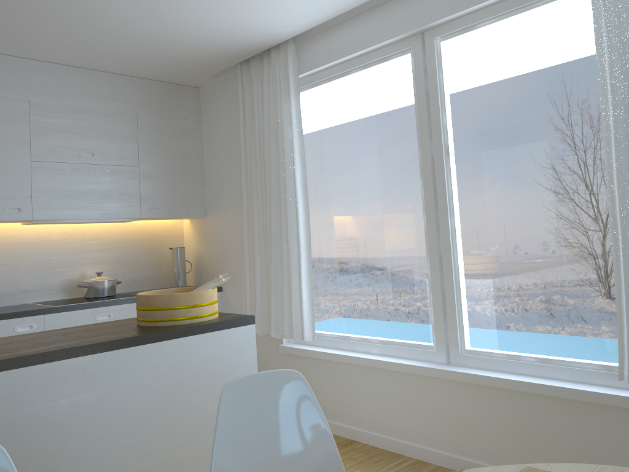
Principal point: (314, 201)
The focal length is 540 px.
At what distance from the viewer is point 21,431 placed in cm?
184

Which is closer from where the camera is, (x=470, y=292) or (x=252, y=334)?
(x=252, y=334)

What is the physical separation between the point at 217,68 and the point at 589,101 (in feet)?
9.19

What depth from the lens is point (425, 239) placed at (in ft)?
10.4

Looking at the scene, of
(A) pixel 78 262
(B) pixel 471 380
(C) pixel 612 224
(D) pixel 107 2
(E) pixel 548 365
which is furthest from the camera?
(A) pixel 78 262

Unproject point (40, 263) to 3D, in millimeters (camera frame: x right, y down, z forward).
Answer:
(-2095, 471, 4154)

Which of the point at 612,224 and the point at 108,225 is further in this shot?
the point at 108,225

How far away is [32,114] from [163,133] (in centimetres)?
102

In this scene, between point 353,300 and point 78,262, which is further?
point 78,262

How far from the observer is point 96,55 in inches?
153

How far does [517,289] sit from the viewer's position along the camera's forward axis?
2.79 metres

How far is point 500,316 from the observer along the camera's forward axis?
2.86m

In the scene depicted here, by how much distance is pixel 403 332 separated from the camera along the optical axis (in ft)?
10.9

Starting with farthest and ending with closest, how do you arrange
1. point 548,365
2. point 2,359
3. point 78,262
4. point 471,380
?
1. point 78,262
2. point 471,380
3. point 548,365
4. point 2,359

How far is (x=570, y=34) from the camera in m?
2.61

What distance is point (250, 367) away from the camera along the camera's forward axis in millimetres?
2514

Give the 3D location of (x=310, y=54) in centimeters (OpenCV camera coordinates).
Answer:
(-3, -103, 379)

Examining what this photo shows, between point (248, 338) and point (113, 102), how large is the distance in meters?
2.58

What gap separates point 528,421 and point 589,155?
51.8 inches

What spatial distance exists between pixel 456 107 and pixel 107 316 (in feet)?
9.13

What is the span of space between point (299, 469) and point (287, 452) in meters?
0.06

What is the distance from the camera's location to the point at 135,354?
2.15m

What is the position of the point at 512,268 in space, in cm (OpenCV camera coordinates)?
(103, 35, 281)
